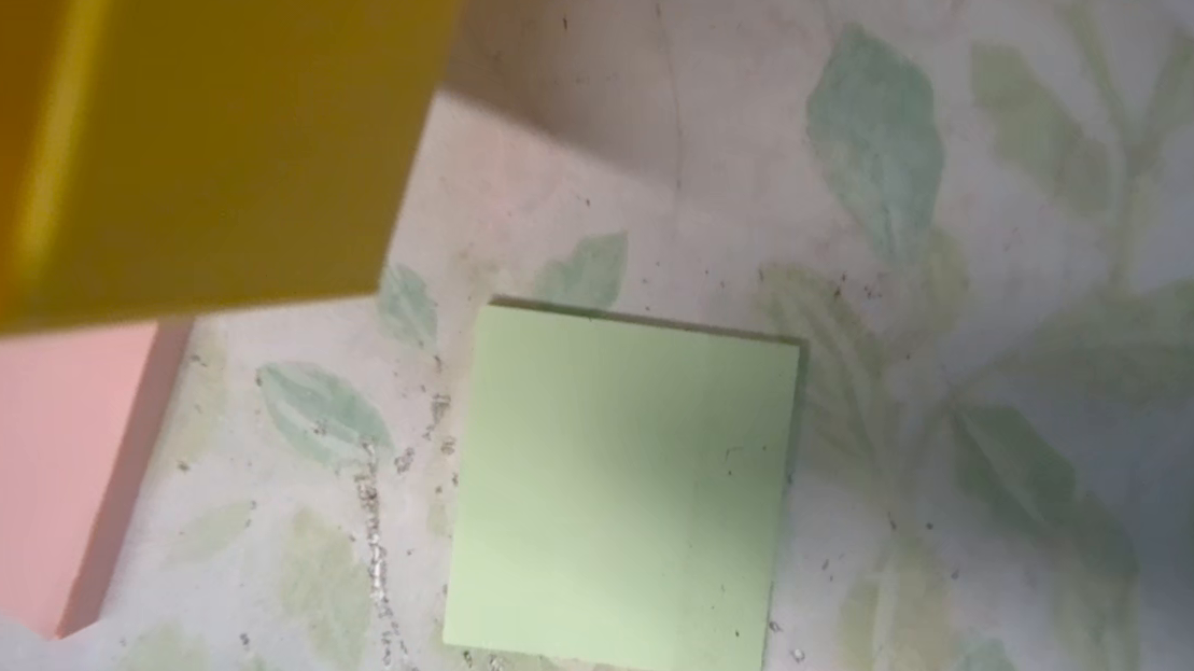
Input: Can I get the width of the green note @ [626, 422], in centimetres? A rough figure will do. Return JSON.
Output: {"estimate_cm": 8}
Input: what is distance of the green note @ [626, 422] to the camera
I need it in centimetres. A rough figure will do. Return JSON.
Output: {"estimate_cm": 18}
